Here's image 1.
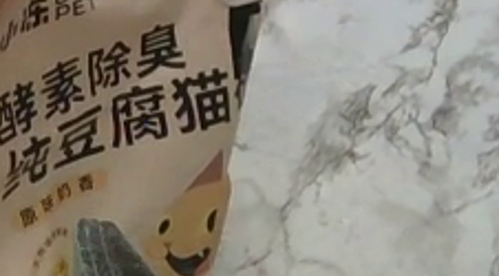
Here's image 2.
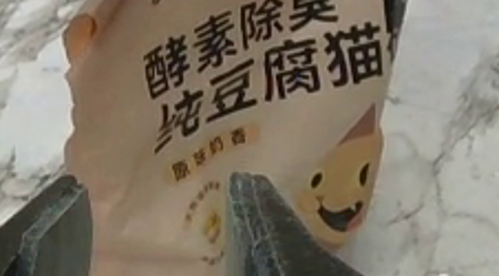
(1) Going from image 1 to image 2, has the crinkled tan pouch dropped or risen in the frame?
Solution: risen
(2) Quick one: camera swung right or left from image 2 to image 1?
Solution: right
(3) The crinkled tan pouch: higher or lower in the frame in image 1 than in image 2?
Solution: lower
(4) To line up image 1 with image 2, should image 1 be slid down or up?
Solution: up
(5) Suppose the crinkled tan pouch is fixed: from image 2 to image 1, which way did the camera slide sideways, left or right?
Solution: right
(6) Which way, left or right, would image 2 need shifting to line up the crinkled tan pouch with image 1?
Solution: left
